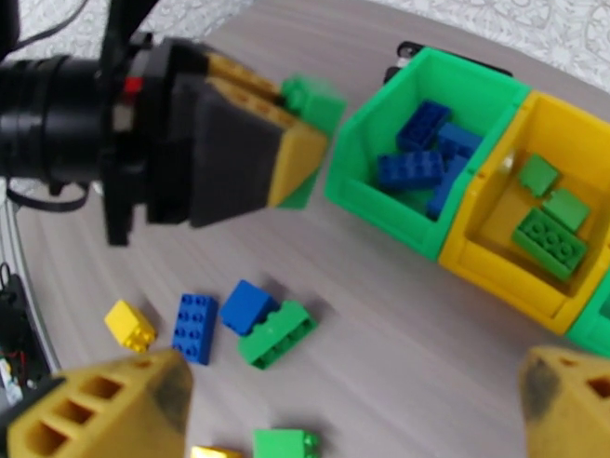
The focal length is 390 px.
(1) Which image direction, right or left, takes a centred tool toward the yellow plastic bin at column 596, row 156?
(A) right
(B) left
Solution: A
(2) When listing objects in order starting from the image's right edge, does the small green lego at column 563, row 206 come before or after the gripper?
(A) before
(B) after
Solution: A
